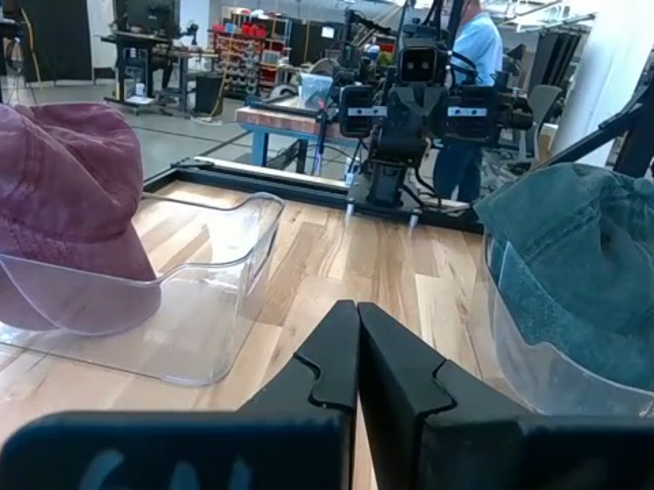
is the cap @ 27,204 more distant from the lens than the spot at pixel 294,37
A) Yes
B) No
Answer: B)
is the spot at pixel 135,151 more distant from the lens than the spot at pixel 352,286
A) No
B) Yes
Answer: A)
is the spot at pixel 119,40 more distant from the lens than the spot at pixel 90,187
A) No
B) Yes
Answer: B)
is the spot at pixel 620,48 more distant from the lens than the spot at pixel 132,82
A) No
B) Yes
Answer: A)
